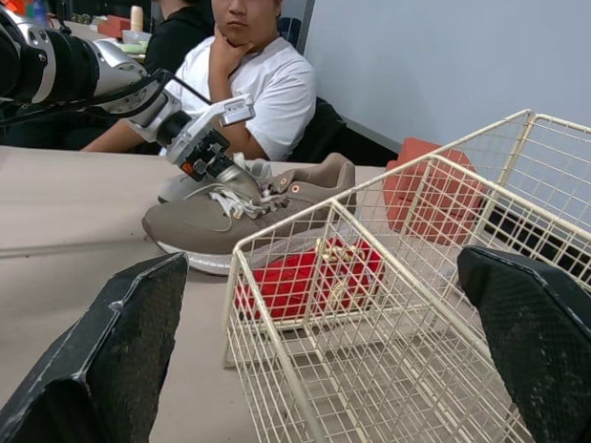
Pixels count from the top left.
- So how far is the surface at (276, 208) from the surface at (10, 44)? Reply in plain English.
- About 24.5 cm.
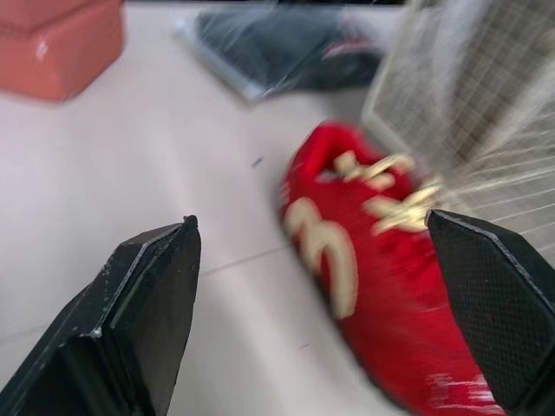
- So how far is the surface at (391, 278) from the surface at (188, 182)? Reply in plain English.
- About 14.8 cm.
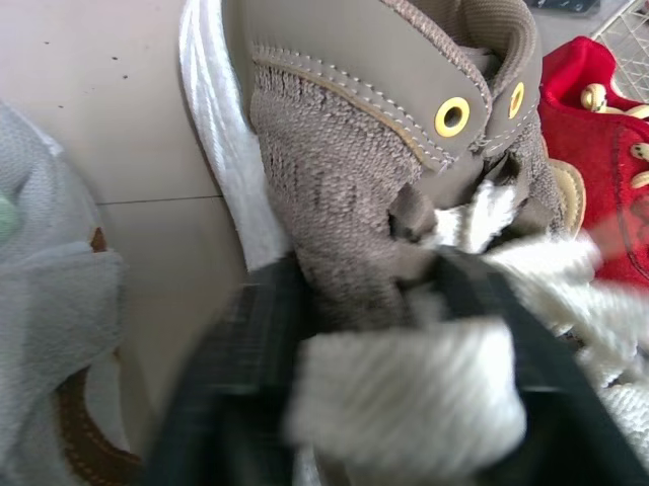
- So how far is the surface at (603, 57) from the surface at (605, 110)? Reply in plain English.
- About 2.9 cm.
